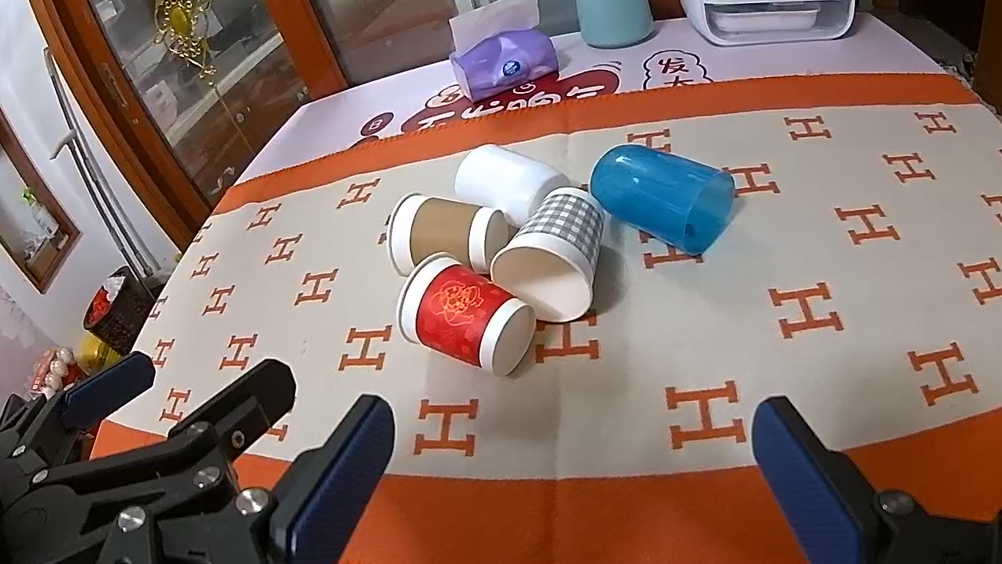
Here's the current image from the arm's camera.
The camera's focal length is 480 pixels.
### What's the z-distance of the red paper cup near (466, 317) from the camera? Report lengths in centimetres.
30.6 centimetres

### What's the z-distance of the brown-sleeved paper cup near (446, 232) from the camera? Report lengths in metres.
0.374 metres

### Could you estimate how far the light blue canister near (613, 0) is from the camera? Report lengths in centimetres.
62.5 centimetres

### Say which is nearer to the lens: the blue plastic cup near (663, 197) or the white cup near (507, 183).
the blue plastic cup

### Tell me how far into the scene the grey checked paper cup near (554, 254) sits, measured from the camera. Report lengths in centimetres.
31.4 centimetres

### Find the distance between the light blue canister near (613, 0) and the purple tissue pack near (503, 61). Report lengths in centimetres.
18.6 centimetres

